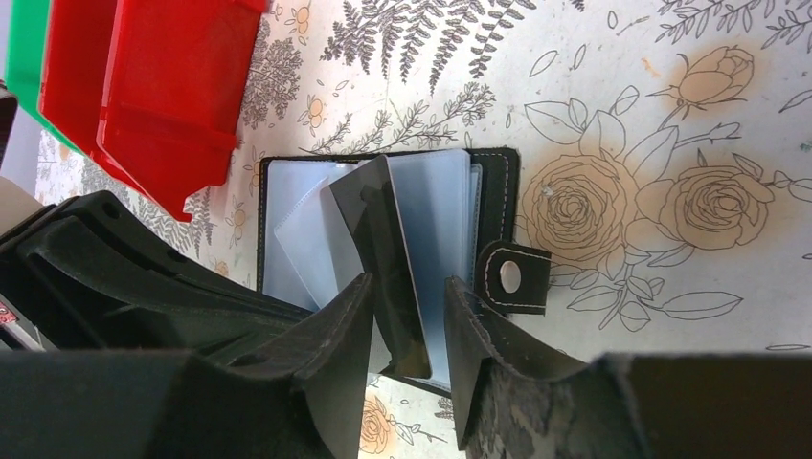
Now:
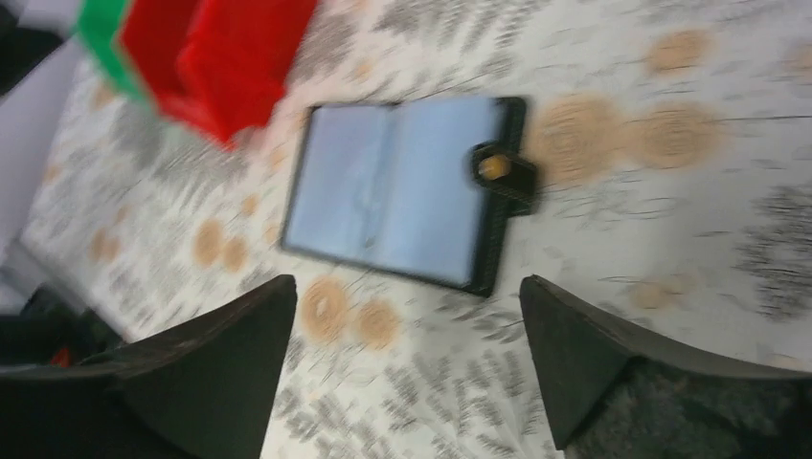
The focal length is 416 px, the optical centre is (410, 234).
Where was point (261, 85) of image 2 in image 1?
[207, 139]
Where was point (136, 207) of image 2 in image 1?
hidden
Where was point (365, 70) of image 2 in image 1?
[319, 110]
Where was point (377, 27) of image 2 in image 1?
[327, 53]
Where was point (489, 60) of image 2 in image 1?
[464, 94]
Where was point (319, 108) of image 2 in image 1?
[273, 162]
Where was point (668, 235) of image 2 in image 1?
[722, 343]
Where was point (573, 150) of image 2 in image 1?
[581, 219]
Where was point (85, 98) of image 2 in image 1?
[53, 143]
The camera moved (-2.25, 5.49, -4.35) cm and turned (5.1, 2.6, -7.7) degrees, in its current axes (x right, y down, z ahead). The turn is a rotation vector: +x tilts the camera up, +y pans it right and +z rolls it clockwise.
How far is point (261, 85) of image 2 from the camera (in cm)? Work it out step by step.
In image 1: (207, 139)
Lens distortion: small
With the camera's turn undone = (207, 139) rotated by (-5.1, -2.6, 7.7) degrees = (200, 148)
Shift in y = 148 − 85 = 63 px
Pixels from centre = 148 − 234 = -86 px
Depth = (focal length × move down − pixels from centre × move ahead) / shift = (416 × 5.49 − (-86) × (-4.35)) / 63 = (2283.84 − 374.1) / 63 = 1909.74 / 63 = 30.3 cm
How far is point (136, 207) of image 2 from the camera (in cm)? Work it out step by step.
In image 1: hidden, so can't triangulate
Depth ≈ 42.3 cm
